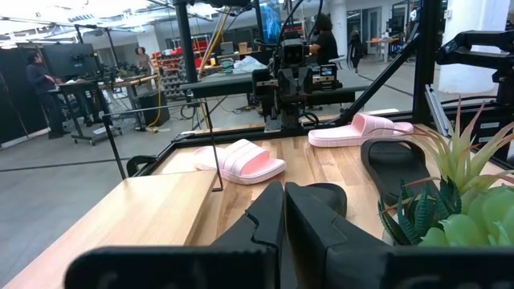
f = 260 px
Question: how far ahead of the gripper tips is the pink slide at (249, 167) along its axis
(in millimetres)
Answer: 387 millimetres

Question: L/R offset to the pink slide at (249, 167) from the tips (millimetres)?
Answer: 32 millimetres left

